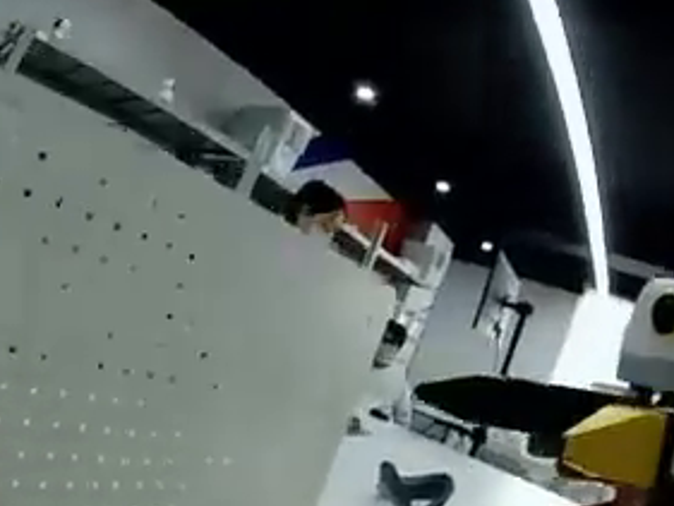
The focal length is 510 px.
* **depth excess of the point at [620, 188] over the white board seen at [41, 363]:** 11.3 ft.
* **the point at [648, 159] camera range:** 10.4 ft.
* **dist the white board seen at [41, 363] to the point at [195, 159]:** 10.0 ft.
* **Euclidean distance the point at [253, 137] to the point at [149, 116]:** 2.4 ft.
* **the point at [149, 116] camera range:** 8.4 ft.
